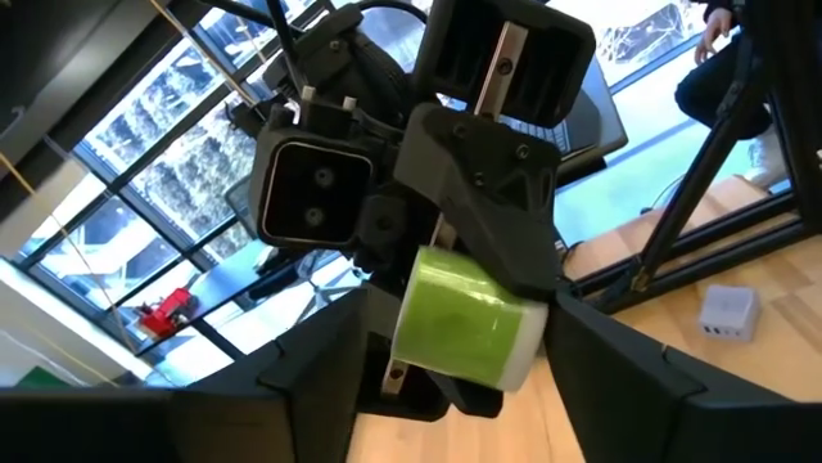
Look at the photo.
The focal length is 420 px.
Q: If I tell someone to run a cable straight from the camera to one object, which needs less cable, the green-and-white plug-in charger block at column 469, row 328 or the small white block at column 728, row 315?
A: the green-and-white plug-in charger block
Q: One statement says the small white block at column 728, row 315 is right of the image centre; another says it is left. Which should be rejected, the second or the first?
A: the second
